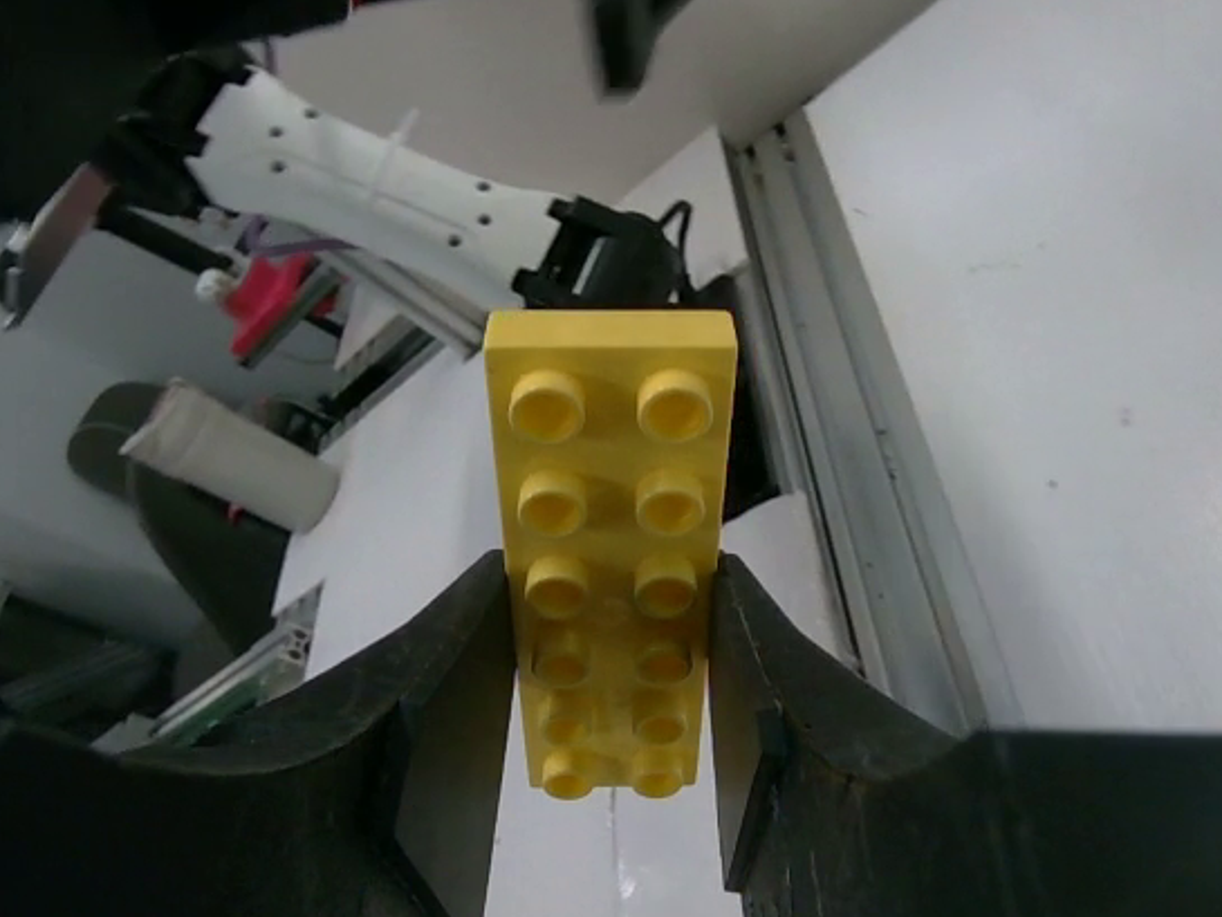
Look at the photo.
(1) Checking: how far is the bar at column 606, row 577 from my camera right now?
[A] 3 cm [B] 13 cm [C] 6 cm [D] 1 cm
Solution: B
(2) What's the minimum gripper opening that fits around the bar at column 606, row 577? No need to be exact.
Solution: 3 cm
